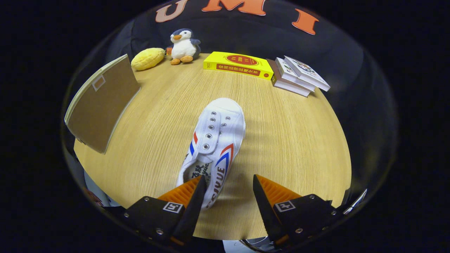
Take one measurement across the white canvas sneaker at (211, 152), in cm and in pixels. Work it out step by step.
Real span ≈ 6.9 cm
Opposite edges: (190, 144), (233, 161)
Span in the image = √((233 - 190)² + (161 - 144)²) = 46 px
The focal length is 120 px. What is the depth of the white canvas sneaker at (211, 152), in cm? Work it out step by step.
Depth = focal length × real span / span in the image = 120 × 6.9 / 46 = 18.0 cm
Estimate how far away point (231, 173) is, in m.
0.189
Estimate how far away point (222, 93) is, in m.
0.300
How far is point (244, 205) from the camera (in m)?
0.158
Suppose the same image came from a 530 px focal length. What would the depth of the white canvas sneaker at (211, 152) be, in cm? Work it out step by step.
Depth = focal length × real span / span in the image = 530 × 6.9 / 46 = 79.5 cm
